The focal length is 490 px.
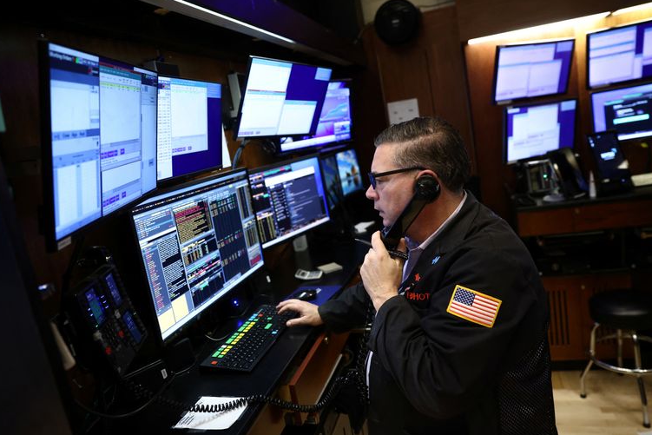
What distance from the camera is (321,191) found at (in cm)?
275

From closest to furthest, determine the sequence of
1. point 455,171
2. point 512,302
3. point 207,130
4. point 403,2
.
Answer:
point 512,302 → point 455,171 → point 207,130 → point 403,2

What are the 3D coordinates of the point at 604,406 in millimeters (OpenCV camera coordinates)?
(1528, 1038, 2725)

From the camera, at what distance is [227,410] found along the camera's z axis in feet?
4.06

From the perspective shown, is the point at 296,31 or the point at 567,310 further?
the point at 567,310

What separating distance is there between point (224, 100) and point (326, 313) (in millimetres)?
1220

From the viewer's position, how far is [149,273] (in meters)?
1.40

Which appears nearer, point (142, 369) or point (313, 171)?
point (142, 369)

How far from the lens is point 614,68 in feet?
11.7

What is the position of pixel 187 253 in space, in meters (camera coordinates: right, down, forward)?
(-0.45, 0.12, 1.59)

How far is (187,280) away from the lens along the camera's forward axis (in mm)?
1575

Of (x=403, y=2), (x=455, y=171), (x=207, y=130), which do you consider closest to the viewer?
(x=455, y=171)

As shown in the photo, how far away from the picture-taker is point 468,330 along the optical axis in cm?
116

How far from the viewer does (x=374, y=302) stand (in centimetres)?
143

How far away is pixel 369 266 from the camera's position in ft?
4.90

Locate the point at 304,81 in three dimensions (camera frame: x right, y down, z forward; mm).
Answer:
(-111, -696, 2507)

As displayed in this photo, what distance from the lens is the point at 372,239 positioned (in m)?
1.59

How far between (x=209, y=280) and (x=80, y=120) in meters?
0.81

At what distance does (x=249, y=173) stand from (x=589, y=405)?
7.41ft

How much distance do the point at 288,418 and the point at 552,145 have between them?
2.93 m

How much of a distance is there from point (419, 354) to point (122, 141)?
92cm

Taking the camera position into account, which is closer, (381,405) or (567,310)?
(381,405)

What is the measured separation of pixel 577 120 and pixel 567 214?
1.01 meters
